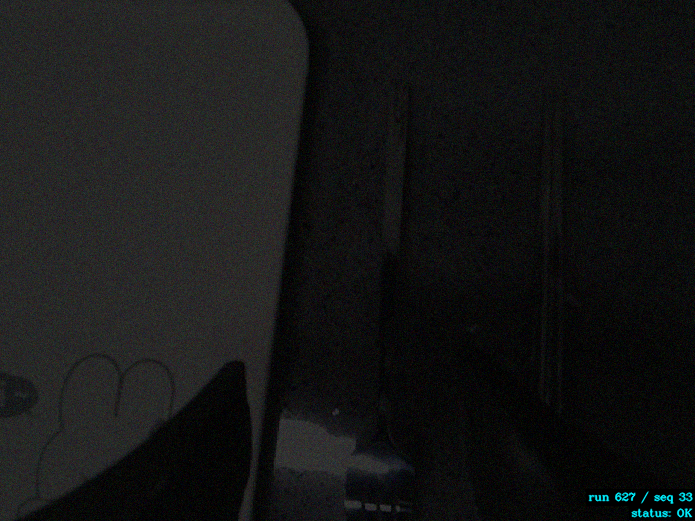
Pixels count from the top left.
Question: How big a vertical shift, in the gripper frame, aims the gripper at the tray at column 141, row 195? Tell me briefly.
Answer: Looks like 0.012 m up.

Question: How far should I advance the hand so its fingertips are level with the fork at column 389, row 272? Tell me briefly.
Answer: Around 0.096 m forward.

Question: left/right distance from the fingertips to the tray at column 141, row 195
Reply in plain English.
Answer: 0.089 m to the left to line up with the tray at column 141, row 195.

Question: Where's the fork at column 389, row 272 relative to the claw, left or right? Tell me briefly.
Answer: Right for the fork at column 389, row 272.

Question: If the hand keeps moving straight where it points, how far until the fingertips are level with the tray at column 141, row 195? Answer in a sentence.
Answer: I'd say 0.121 m.

